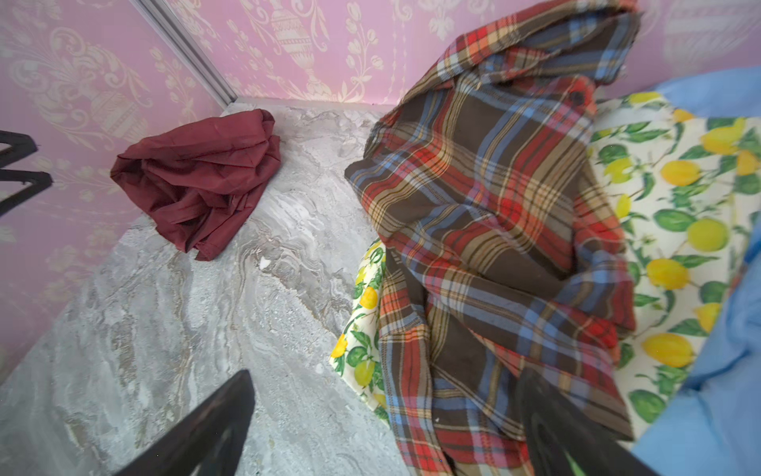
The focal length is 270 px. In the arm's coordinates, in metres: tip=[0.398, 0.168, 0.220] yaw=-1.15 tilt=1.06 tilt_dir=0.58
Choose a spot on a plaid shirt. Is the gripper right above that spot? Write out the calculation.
Plaid shirt: pixel (508, 281)
Spot straight below the gripper: (428, 400)
Gap right in the image ≈ 0.070 m
Gap up in the image ≈ 0.066 m
Image right, in the arm's axes = (cos(yaw), sin(yaw)) = (cos(-1.15), sin(-1.15)) = (0.408, -0.913)
Image up, in the arm's axes = (-sin(yaw), cos(yaw)) = (0.913, 0.408)
Move = gap right × image right + gap up × image up = 0.070 × (0.408, -0.913) + 0.066 × (0.913, 0.408) = (0.089, -0.037) m
Goal = tip + move = (0.398, 0.168) + (0.089, -0.037) = (0.487, 0.131) m
Length of the move = √(0.089² + (-0.037)²) = 0.096 m
Lined up (within 0.02 m)? 0.096 ≥ 0.02, so no
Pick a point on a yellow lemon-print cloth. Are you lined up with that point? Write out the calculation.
Yellow lemon-print cloth: pixel (675, 166)
Spot straight below the gripper: (428, 400)
Gap right in the image ≈ 0.215 m
Gap up in the image ≈ 0.146 m
Image right, in the arm's axes = (cos(yaw), sin(yaw)) = (cos(-1.15), sin(-1.15)) = (0.408, -0.913)
Image up, in the arm's axes = (-sin(yaw), cos(yaw)) = (0.913, 0.408)
Move = gap right × image right + gap up × image up = 0.215 × (0.408, -0.913) + 0.146 × (0.913, 0.408) = (0.221, -0.137) m
Goal = tip + move = (0.398, 0.168) + (0.221, -0.137) = (0.619, 0.031) m
Length of the move = √(0.221² + (-0.137)²) = 0.260 m
Lined up (within 0.02 m)? 0.260 ≥ 0.02, so no
